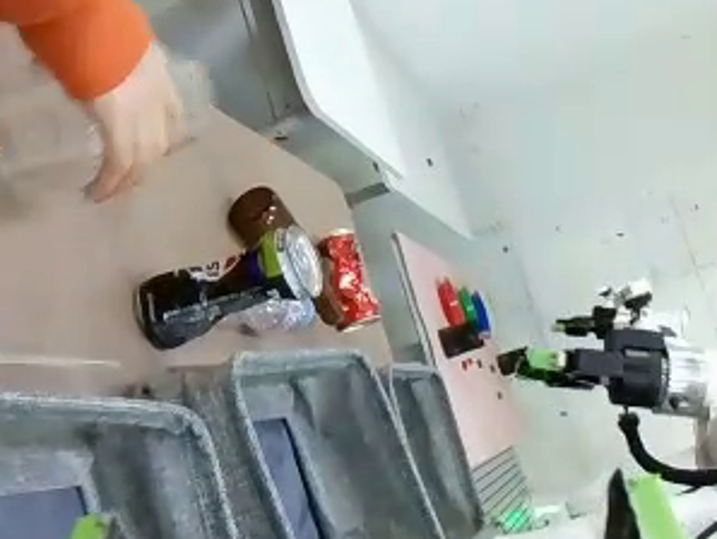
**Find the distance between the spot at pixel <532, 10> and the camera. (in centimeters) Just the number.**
298.3

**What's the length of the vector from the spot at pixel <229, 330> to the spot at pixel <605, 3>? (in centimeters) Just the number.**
269.7

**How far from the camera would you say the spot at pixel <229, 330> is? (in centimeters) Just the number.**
77.1

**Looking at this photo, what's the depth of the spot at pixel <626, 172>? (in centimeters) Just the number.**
354.3

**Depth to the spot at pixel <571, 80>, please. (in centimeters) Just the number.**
364.4

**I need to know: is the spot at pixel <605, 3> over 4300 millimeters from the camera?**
no

